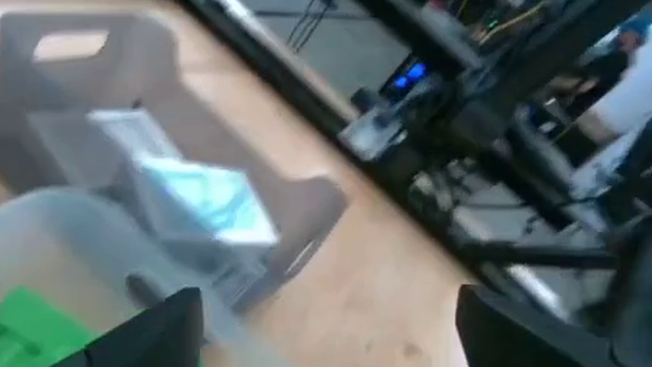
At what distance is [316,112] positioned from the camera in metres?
0.59

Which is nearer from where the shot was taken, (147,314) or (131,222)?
(147,314)

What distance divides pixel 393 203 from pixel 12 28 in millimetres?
446

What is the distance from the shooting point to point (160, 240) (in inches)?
9.04

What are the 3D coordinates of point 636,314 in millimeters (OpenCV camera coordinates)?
(166, 71, 261)

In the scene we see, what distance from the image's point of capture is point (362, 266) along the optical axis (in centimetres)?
44.0

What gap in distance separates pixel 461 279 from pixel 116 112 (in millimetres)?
419

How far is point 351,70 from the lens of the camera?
3.54 m

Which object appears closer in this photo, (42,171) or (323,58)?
(42,171)

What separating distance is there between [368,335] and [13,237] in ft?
0.91

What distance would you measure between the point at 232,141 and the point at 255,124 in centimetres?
16.7

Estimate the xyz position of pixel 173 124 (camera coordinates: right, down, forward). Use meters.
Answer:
(-0.117, -0.045, 0.352)

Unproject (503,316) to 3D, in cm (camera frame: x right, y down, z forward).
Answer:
(3.3, 2.5, 8.9)

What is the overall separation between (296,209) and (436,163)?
30.2 centimetres

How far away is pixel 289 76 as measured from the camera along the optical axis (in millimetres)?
628

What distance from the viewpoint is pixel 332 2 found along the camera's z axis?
1.04 meters

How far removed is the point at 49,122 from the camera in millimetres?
225

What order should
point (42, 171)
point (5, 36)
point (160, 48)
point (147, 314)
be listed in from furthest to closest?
point (160, 48) → point (42, 171) → point (5, 36) → point (147, 314)

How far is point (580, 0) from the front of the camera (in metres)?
0.46

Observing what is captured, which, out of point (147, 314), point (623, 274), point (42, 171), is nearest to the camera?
point (147, 314)

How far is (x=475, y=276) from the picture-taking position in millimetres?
584

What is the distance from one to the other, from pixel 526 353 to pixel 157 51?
325mm

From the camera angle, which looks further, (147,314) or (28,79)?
(28,79)
